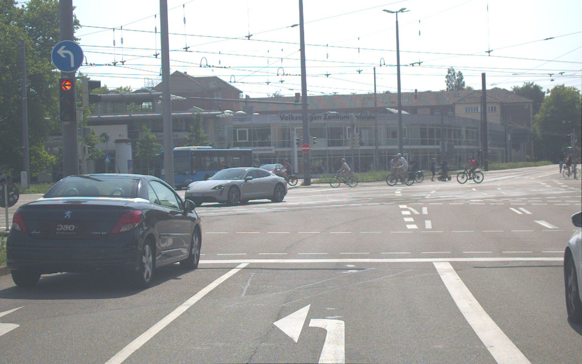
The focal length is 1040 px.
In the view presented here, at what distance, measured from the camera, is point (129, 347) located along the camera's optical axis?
858cm

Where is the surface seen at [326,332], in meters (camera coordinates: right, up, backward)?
(0.34, -1.38, -9.40)

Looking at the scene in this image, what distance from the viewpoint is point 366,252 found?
59.0ft

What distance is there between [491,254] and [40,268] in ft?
27.3

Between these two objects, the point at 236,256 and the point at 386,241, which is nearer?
the point at 236,256

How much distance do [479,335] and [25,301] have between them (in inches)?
203

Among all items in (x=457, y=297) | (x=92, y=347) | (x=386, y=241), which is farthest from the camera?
(x=386, y=241)

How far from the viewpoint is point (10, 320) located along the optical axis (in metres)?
10.1

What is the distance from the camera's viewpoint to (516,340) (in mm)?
8900

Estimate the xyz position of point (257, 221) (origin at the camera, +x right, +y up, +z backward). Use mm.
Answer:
(-852, -1155, -28148)

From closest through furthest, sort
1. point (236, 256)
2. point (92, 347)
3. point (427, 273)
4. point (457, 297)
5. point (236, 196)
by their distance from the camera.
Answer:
point (92, 347) → point (457, 297) → point (427, 273) → point (236, 256) → point (236, 196)

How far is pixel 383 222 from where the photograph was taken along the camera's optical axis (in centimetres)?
2698

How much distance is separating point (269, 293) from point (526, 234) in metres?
11.7

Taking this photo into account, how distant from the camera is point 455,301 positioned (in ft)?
38.3

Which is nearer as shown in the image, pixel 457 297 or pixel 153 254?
pixel 457 297

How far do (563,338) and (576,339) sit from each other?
0.63 feet

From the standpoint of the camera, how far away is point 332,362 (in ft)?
26.2

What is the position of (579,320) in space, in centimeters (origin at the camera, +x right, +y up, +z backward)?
(270, -131, -968)

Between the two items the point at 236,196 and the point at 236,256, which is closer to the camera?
the point at 236,256

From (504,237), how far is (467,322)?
11720mm

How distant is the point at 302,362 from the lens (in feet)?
26.2

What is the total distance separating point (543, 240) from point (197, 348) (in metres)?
13.4

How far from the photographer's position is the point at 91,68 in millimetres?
19625
